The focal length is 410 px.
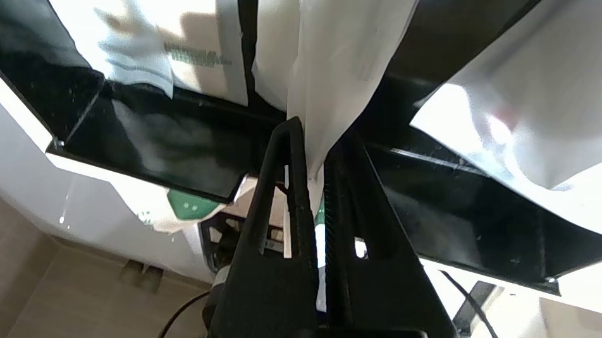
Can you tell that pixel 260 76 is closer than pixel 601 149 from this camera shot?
No

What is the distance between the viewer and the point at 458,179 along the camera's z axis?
0.561ft

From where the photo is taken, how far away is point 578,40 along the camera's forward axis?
0.098 m

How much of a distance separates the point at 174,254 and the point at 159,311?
53.1 cm

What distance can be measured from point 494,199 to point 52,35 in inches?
7.14

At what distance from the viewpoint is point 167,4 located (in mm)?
125

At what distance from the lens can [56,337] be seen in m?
1.636

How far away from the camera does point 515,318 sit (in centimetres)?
41.2

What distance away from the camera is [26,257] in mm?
1594

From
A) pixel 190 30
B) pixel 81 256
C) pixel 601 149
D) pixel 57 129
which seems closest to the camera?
pixel 601 149

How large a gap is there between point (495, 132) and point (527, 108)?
1.4 cm

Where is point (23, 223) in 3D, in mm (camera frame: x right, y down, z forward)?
(-1067, 212, 1529)

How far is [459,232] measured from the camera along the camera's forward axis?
0.548ft

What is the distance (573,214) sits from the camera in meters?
0.125

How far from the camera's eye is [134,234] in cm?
129.5

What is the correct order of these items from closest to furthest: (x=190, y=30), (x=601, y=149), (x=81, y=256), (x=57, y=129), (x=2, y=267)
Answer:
(x=601, y=149), (x=190, y=30), (x=57, y=129), (x=2, y=267), (x=81, y=256)

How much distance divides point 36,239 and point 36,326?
0.360 metres

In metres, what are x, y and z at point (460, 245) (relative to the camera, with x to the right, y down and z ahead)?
(0.061, 0.029, 0.164)

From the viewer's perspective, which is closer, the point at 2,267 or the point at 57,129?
the point at 57,129

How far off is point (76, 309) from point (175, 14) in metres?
1.930

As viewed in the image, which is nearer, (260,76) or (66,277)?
(260,76)

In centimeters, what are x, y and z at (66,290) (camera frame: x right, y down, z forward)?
(-101.6, 52.5, 174.0)
